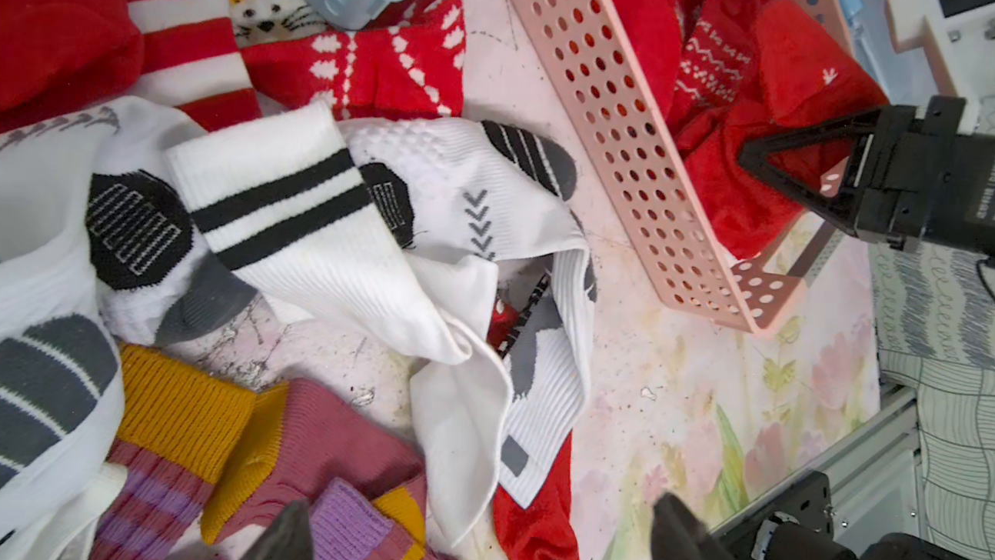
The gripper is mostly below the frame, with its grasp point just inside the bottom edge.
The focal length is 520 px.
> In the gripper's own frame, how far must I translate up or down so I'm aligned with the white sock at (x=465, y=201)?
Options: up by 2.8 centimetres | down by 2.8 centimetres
down by 2.8 centimetres
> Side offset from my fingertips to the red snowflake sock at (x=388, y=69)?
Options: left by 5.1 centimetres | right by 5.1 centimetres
left by 5.1 centimetres
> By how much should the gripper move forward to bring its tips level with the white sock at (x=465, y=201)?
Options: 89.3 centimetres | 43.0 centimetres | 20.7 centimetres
20.7 centimetres
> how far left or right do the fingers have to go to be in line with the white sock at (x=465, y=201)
left by 1.0 centimetres
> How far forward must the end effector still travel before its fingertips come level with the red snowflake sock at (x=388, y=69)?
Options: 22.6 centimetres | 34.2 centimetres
22.6 centimetres
